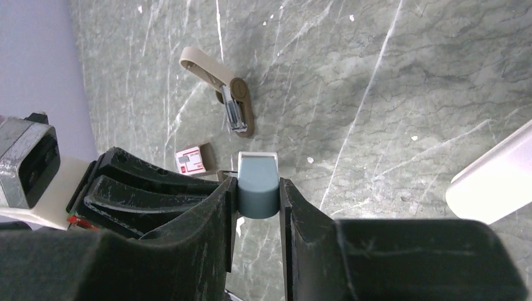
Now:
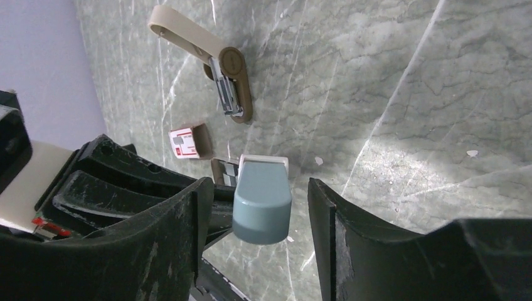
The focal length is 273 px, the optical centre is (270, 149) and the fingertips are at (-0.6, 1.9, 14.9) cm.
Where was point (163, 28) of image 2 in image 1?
[191, 63]
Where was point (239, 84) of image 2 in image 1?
[244, 106]
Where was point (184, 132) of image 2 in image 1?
[191, 151]
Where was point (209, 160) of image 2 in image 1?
[214, 173]
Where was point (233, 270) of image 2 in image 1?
[233, 278]
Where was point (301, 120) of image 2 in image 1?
[295, 130]
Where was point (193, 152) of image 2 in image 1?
[199, 167]
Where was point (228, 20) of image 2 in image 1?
[234, 58]
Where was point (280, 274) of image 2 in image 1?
[279, 269]
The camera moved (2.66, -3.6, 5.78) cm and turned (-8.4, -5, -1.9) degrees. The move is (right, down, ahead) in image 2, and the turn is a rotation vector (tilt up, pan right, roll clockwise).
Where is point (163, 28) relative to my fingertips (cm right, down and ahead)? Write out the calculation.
Same point in image 1: (191, 63)
Lens distortion: small
With the camera's turn undone = (191, 63) rotated by (8.4, 5, 1.9) degrees = (216, 17)
Shift in x = 216 - 163 = 53 px
Pixels from centre = 216 - 270 = -54 px
Depth = (focal length · move right - pixels from centre · move ahead) / shift = (273 · 2.66 - (-54) · 5.78) / 53 = (726.18 - (-312.12)) / 53 = 1038.3 / 53 = 19.6 cm
Right of the camera = (x - centre x) · depth / focal length = (163 - 270) · 19.6 / 273 = -7.7 cm
Down from the camera = (y - centre y) · depth / focal length = (28 - 149) · 19.6 / 273 = -8.7 cm
From the fingertips = (right, down, depth) - fingertips = (-7.7, -8.7, 19.6) - (-0.6, 1.9, 14.9) = (-7.1, -10.6, 4.7) cm
Is that point where the fingertips would close? no
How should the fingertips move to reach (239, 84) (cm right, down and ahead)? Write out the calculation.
Same point in image 1: (244, 106)
Lens distortion: small
With the camera's turn undone = (244, 106) rotated by (8.4, 5, 1.9) degrees = (270, 63)
Shift in x = 270 - 239 = 31 px
Pixels from centre = 270 - 270 = 0 px
Depth = (focal length · move right - pixels from centre · move ahead) / shift = (273 · 2.66 - 0 · 5.78) / 31 = (726.18 - 0) / 31 = 726.18 / 31 = 23.4 cm
Right of the camera = (x - centre x) · depth / focal length = (239 - 270) · 23.4 / 273 = -2.7 cm
Down from the camera = (y - centre y) · depth / focal length = (84 - 149) · 23.4 / 273 = -5.6 cm
From the fingertips = (right, down, depth) - fingertips = (-2.7, -5.6, 23.4) - (-0.6, 1.9, 14.9) = (-2.1, -7.5, 8.5) cm
Is that point where the fingertips would close? no
